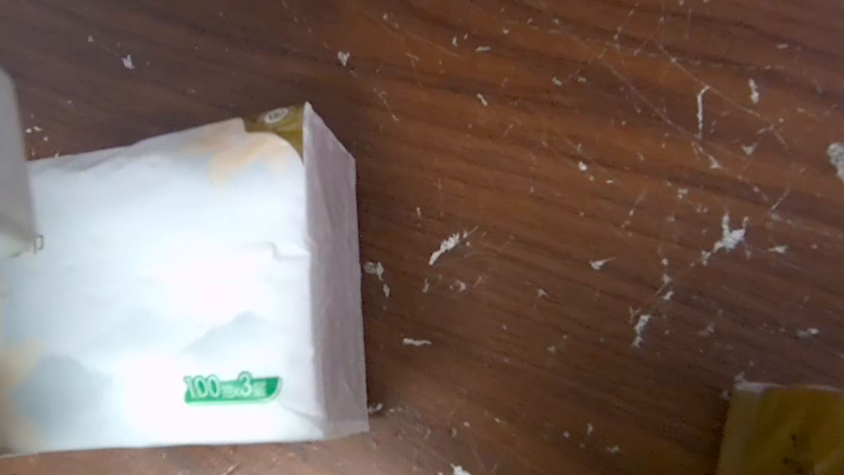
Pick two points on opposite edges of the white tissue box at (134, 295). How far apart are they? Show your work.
Actual size: about 8.3 cm
Endpoints: (126, 147), (143, 447)
Apparent size = sqrt((143 - 126)^2 + (447 - 147)^2) = 300 px
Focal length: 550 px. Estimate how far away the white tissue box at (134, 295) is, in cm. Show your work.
Depth = focal length * actual size / apparent size = 550 * 8.3 / 300 = 15.2 cm
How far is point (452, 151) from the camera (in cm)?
20.3
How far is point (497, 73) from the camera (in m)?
0.203
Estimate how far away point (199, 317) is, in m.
0.155
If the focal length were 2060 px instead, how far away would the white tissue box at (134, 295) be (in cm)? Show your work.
Depth = focal length * actual size / apparent size = 2060 * 8.3 / 300 = 57.0 cm
